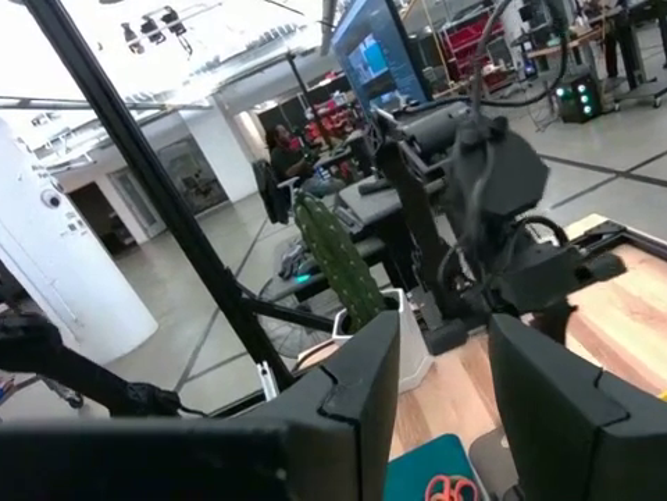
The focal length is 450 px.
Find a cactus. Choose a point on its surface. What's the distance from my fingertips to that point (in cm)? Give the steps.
Where the fingertips would meet: pixel (446, 330), depth ≈ 10.9 cm
Cactus: pixel (327, 238), depth ≈ 70.6 cm
Ahead = object depth − fingertip depth = 70.6 − 10.9 = 59.7 cm
Right of the fingertips ≈ -12.9 cm
Down from the fingertips ≈ -4.1 cm
Distance = √(ahead² + right² + down²) = √(59.7² + (-12.9)² + (-4.1)²) = 61.2 cm
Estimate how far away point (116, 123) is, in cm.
67.8
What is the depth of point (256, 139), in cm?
539.2
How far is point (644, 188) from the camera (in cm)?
310.1
